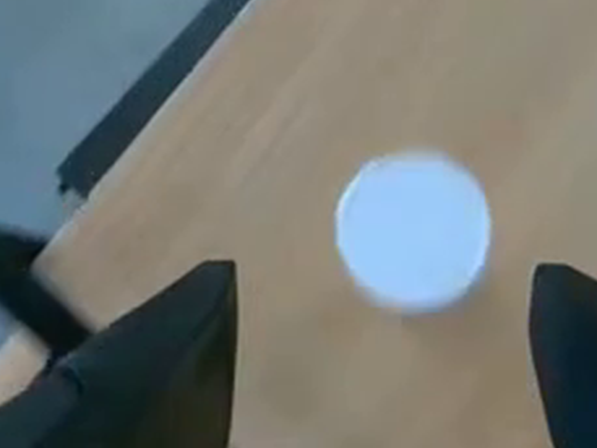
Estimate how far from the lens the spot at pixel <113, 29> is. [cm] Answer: Estimated at 132.7 cm.
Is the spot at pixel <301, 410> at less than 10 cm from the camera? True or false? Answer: False
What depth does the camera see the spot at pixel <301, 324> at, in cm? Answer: 20.7 cm.
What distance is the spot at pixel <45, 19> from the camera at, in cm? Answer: About 135.0 cm from the camera.
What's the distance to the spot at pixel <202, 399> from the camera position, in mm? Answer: Around 83 mm.
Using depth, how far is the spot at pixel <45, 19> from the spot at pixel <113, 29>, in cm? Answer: Just about 11.9 cm.
